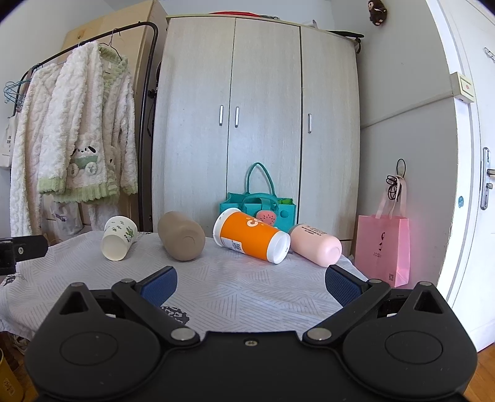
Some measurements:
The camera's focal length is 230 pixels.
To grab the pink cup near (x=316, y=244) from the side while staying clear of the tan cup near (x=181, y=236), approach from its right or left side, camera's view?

right

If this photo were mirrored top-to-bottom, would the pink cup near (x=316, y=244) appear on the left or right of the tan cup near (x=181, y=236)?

right

